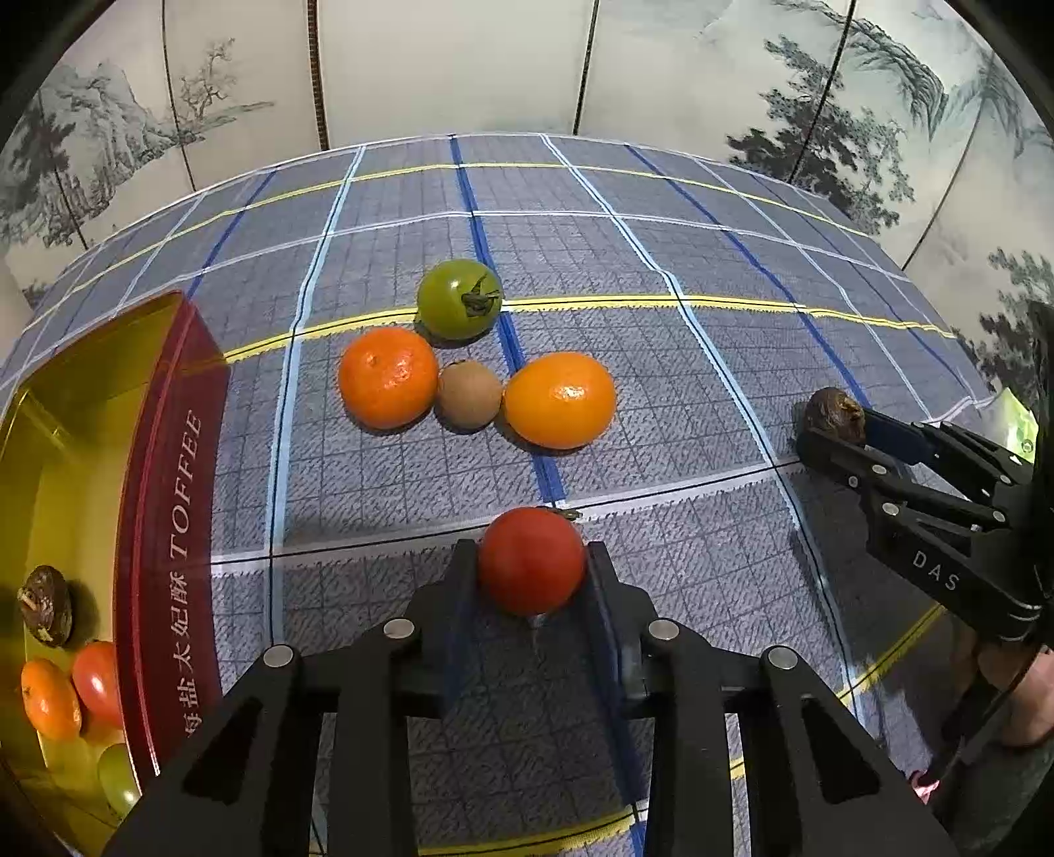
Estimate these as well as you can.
gripper aperture needed for the red tomato at pixel (531, 559)? 3.0 cm wide.
What's the distance between the green tomato at pixel (460, 298) and the kiwi at pixel (470, 394)? Somewhere around 4.6 cm.
How far off is the red tomato at pixel (531, 559) from the mandarin at pixel (387, 378)? Best guess: 7.7 cm.
Please tell me the depth of the mandarin at pixel (387, 378) as seen from the camera. 13.1 cm from the camera.
